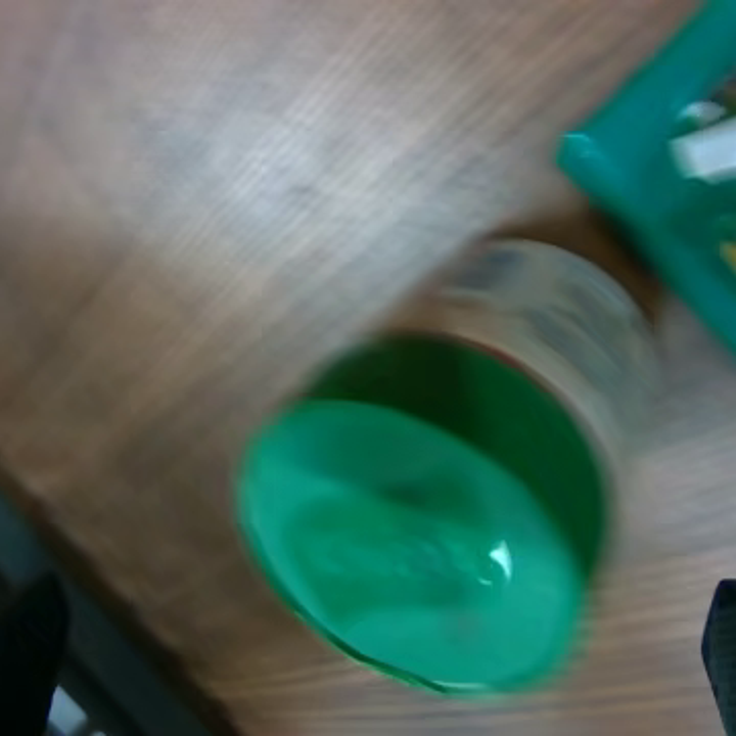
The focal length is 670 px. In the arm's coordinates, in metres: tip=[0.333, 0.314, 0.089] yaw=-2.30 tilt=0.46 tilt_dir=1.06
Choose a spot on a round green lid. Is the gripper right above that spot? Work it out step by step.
Round green lid: at (424, 542)
Going straight down, the gripper lands at: (430, 535)
Gap right in the picture ~ -0.001 m
Gap up in the picture ~ -0.002 m
Picture right, in the arm's axes = (cos(yaw), sin(yaw)) = (cos(-2.30), sin(-2.30)) = (-0.666, -0.746)
Picture up, in the arm's axes = (-sin(yaw), cos(yaw)) = (0.746, -0.666)
Move = gap right * picture right + gap up * picture up = -0.001 * (-0.666, -0.746) + (-0.002) * (0.746, -0.666) = (-0.001, 0.002) m
Goal = tip + move = (0.333, 0.314) + (-0.001, 0.002) = (0.332, 0.316) m
Distance to move = sqrt((-0.001)**2 + 0.002**2) = 0.002 m
Lined up (within 0.02 m)? 0.002 < 0.02, so yes
